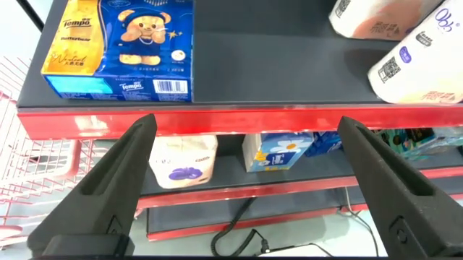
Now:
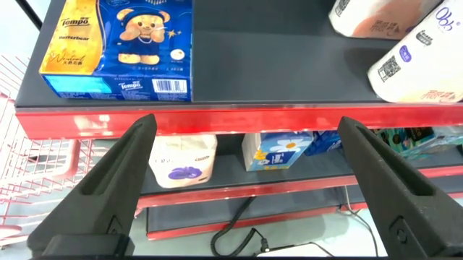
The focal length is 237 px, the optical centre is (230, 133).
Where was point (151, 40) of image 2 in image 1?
[152, 41]
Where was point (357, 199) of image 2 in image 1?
[357, 200]
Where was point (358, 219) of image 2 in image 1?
[358, 220]
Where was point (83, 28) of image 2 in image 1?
[85, 29]
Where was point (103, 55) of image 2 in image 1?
[104, 56]
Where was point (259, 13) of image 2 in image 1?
[259, 14]
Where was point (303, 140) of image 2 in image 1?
[303, 141]
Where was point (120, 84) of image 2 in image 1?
[121, 85]
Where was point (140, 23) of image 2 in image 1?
[141, 24]
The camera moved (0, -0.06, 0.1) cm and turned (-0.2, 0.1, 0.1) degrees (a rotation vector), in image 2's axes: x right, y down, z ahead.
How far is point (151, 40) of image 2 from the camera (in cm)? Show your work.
Same point in image 1: (152, 41)
Lens distortion: small
Corrected for the turn = (152, 41) rotated by (0.2, -0.1, -0.1) degrees = (151, 40)
Parallax in x = 151 - 151 = 0 px, too small to triangulate
Depth by eye ≈ 28.1 cm
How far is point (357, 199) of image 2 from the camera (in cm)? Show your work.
Same point in image 1: (357, 200)
Lens distortion: small
Corrected for the turn = (357, 200) rotated by (0.2, -0.1, -0.1) degrees = (356, 199)
Parallax in x = 356 - 357 = -1 px, too small to triangulate
Depth by eye ≈ 112.8 cm
